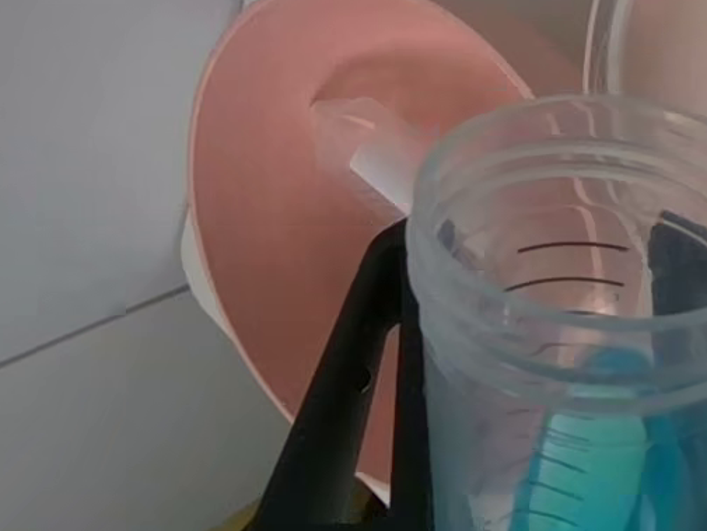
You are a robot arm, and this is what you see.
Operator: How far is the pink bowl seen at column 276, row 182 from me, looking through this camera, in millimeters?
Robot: around 306 mm
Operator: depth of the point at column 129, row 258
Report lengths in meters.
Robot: around 0.421 m
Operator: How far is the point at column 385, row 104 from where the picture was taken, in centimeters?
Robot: around 29.0 cm
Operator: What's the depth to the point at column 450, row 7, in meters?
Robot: around 0.205 m
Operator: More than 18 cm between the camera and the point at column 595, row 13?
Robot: yes
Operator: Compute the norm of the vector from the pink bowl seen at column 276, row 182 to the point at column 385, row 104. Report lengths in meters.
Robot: around 0.046 m
